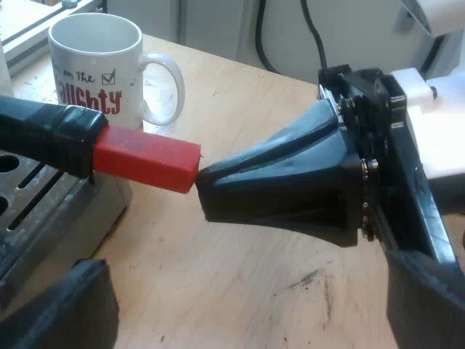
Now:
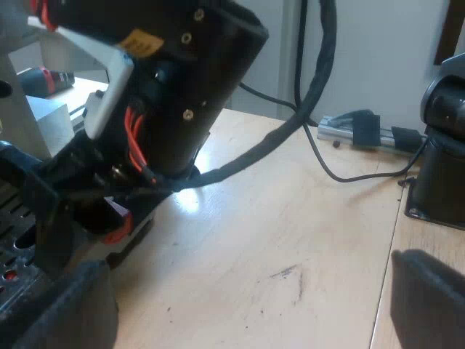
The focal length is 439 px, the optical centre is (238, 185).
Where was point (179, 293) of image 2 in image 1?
[174, 313]
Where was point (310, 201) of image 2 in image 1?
hidden
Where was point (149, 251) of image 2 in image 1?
[126, 250]
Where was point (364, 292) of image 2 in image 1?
hidden
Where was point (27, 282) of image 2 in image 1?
out of view
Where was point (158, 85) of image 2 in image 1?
moved
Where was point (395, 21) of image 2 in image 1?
out of view
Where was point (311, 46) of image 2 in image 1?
out of view
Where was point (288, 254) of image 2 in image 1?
[306, 254]
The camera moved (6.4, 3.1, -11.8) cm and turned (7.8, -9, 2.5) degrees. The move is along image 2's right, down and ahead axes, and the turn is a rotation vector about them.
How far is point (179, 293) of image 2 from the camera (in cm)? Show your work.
Same point in image 1: (174, 313)
Lens distortion: small
Corrected for the turn = (174, 313) rotated by (-7.8, 9, -2.5) degrees = (249, 381)
Shift in y = 381 - 293 = 88 px
Pixels from centre = 381 - 185 = 196 px
Depth = (focal length * move down - pixels from centre * move ahead) / shift = (439 * 3.1 - 196 * (-11.8)) / 88 = (1360.9 - (-2312.8)) / 88 = 3673.7 / 88 = 41.7 cm
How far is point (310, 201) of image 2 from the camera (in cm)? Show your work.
Same point in image 1: hidden, so can't triangulate
Depth by eye ≈ 53.5 cm
